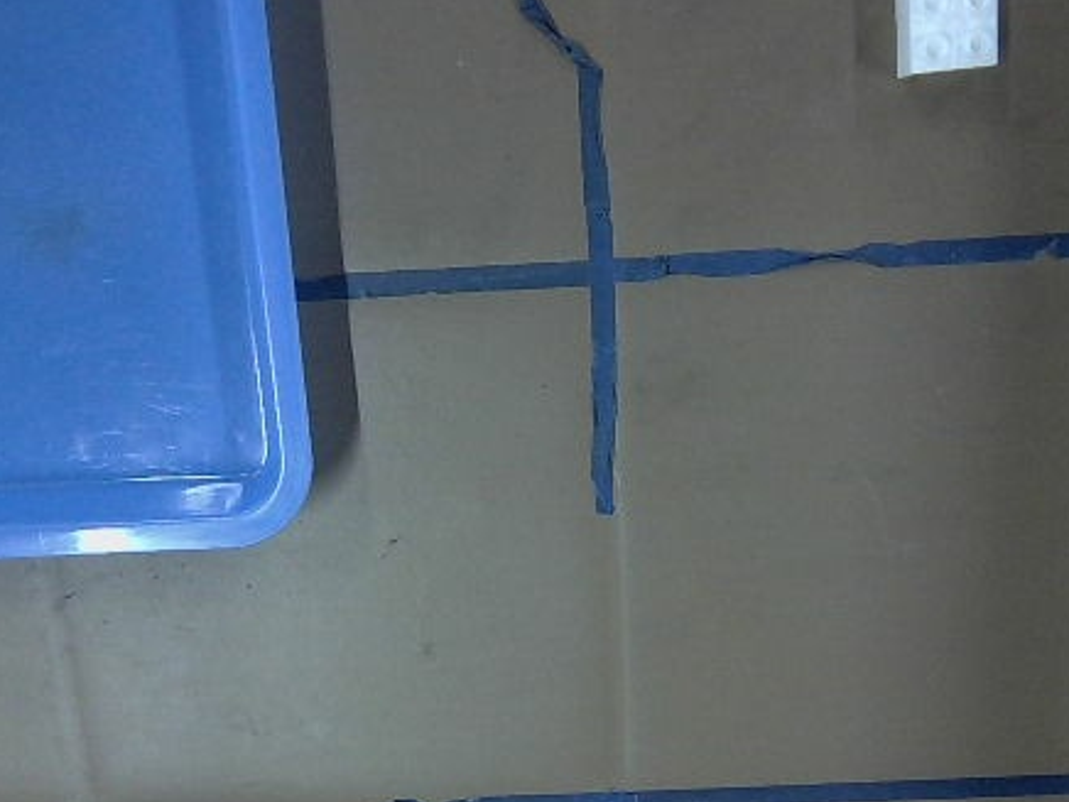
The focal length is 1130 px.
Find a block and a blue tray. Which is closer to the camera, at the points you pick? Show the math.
Block: pixel (945, 15), depth ≈ 41.2 cm
Blue tray: pixel (25, 339), depth ≈ 46.7 cm
Depths: 41.2 < 46.7
Answer: block
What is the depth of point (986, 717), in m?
0.507
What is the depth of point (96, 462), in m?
0.481
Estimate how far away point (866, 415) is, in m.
0.472
